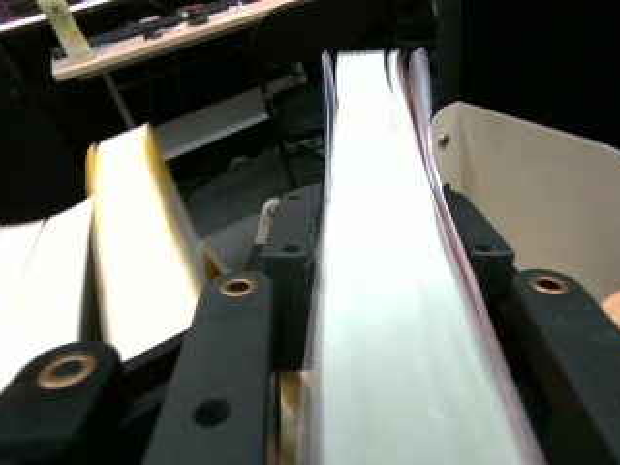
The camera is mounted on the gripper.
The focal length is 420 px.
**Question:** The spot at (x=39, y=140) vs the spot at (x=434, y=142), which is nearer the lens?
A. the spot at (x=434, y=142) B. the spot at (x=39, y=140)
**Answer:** A. the spot at (x=434, y=142)

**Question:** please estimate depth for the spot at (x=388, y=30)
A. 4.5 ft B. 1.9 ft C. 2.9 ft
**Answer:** A. 4.5 ft

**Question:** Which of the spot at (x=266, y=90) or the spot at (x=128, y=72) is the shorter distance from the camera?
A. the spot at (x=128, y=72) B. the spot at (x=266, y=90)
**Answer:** B. the spot at (x=266, y=90)

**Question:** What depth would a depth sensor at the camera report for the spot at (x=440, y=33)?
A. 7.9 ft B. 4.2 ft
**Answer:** B. 4.2 ft

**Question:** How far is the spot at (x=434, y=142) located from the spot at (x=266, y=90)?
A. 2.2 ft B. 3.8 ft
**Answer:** B. 3.8 ft

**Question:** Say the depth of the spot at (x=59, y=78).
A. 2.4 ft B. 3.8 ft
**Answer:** B. 3.8 ft

